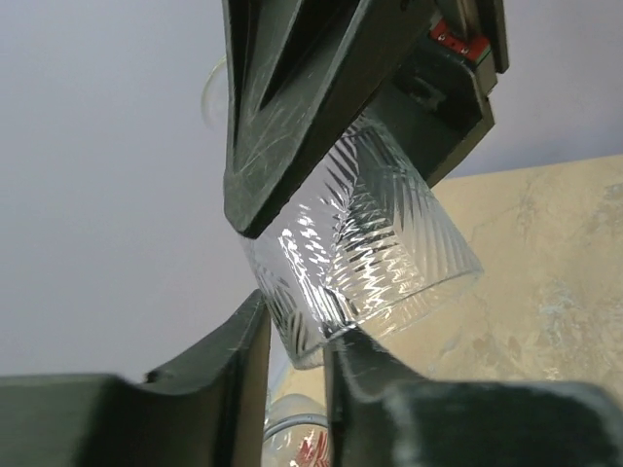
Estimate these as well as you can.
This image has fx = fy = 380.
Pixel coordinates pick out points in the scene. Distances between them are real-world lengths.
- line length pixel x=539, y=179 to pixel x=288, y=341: 0.521 m
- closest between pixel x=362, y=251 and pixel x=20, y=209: pixel x=362, y=251
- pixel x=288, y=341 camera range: 0.115 m
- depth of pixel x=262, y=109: 0.108 m
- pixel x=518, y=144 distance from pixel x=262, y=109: 0.558 m
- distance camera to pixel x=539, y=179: 0.516 m
